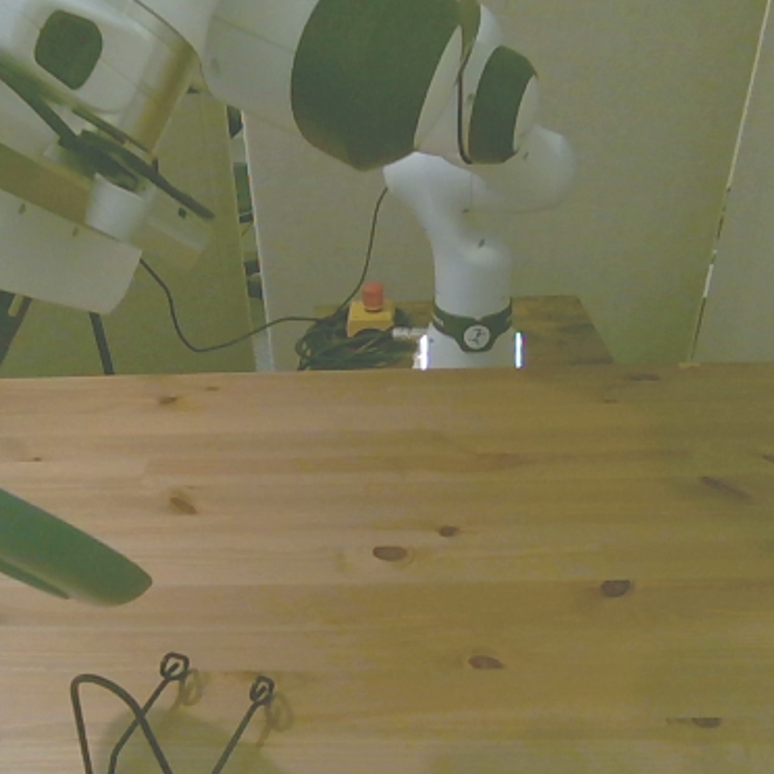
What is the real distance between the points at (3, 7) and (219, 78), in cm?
15.7
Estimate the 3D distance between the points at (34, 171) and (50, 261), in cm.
4.7
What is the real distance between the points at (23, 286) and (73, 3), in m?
0.125
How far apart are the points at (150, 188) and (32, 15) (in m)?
0.153
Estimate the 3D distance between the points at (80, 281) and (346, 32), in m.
0.170
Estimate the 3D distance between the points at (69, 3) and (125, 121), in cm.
4.7
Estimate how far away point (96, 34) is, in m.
0.289
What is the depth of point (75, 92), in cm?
29.4
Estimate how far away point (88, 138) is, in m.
0.326
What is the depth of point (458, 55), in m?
0.384
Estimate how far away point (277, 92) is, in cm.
38.8
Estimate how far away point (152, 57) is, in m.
0.317
